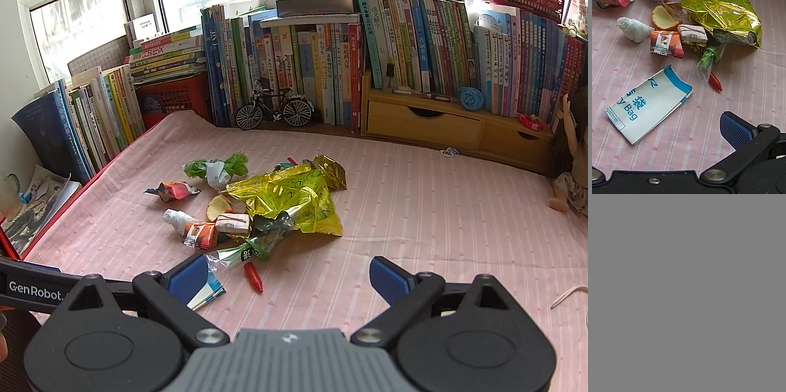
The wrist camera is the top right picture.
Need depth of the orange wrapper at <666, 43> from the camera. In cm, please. 29.2 centimetres.
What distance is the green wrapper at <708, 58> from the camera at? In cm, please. 30.5 centimetres.
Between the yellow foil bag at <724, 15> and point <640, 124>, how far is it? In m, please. 0.211 metres.
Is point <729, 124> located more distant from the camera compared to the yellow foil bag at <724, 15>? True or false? False.
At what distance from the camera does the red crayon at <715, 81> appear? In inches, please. 12.8 inches.
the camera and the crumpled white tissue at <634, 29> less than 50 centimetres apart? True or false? True.
